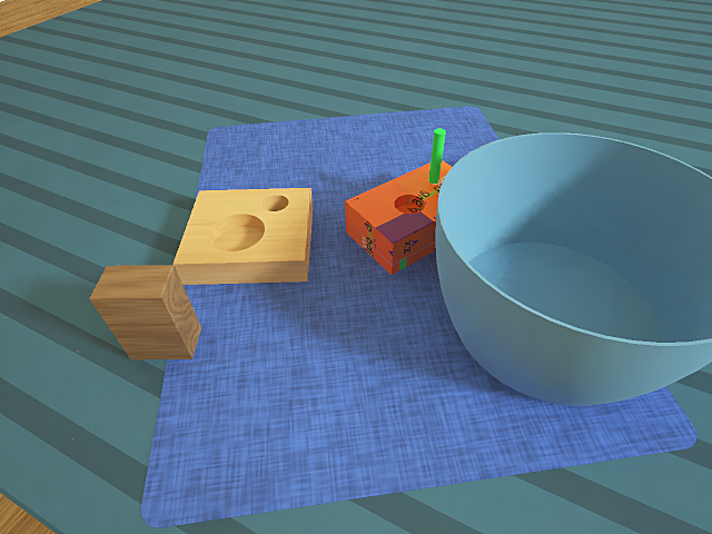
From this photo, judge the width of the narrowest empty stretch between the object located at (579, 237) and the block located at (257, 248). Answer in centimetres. 9
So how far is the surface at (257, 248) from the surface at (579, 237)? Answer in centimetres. 23
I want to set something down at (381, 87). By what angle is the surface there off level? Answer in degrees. 0
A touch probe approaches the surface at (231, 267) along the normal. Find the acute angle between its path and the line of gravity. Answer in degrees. 88
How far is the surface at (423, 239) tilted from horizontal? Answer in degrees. 90
